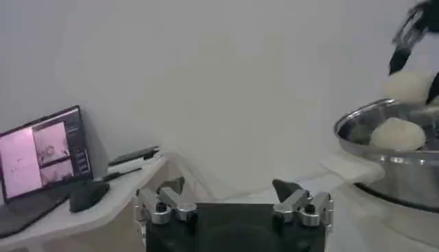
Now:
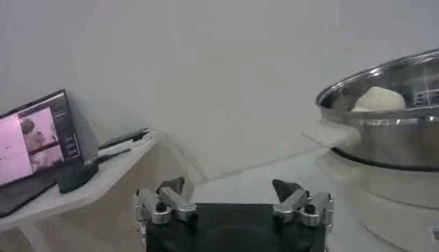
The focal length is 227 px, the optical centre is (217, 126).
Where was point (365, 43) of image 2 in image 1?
[379, 70]
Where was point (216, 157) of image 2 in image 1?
[225, 178]
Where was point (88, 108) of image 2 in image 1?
[100, 124]
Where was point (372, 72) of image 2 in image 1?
[389, 102]
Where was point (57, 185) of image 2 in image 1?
[67, 203]
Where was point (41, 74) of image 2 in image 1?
[58, 90]
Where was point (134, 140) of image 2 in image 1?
[144, 158]
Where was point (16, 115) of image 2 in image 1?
[30, 128]
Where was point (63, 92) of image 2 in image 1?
[77, 108]
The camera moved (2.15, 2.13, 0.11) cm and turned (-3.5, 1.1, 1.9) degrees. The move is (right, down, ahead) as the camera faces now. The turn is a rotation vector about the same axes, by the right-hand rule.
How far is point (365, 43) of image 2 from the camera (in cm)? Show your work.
In image 1: (379, 70)
Lens distortion: small
With the camera's turn undone = (379, 70) rotated by (3.5, -1.1, -1.9) degrees = (373, 51)
Disparity in x = 373 − 365 = 8 px, too small to triangulate
Estimated depth ≈ 59.5 cm
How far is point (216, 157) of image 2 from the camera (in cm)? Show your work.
In image 1: (225, 178)
Lens distortion: small
With the camera's turn undone = (225, 178) rotated by (3.5, -1.1, -1.9) degrees = (222, 163)
Disparity in x = 222 − 216 = 6 px, too small to triangulate
Estimated depth ≈ 75.7 cm
